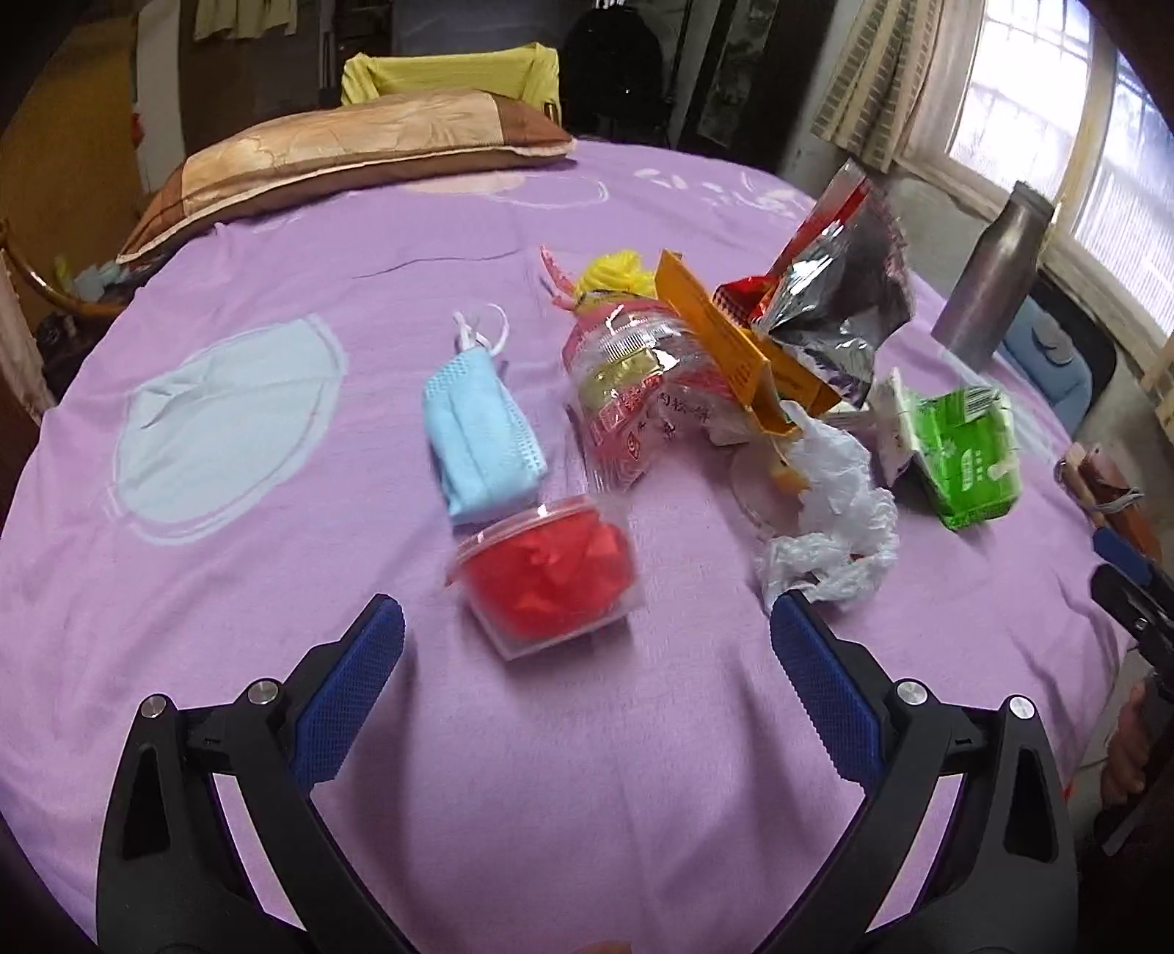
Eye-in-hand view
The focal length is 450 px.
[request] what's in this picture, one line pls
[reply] A gripper is open in front of a folded blue face mask, a clear tub with something red in it, and a pile of wrappers and packaging on a purple sheet.
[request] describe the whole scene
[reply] An open black gripper with blue pads faces a clear container holding something red, with a blue face mask just behind it. To the right there's a pile of empty wrappers, a crumpled white plastic bag and a crushed green carton, with a metal bottle further back. A brown and tan pillow lies at the far end, and there are windows on the right.
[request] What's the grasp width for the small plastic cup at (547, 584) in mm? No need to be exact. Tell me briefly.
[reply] It's about 46 mm across.
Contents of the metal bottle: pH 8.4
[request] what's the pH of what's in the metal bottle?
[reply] The contents of the metal bottle have a pH of 8.4.
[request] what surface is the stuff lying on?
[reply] It's lying on a purple patterned sheet, which looks like it's on a bed.
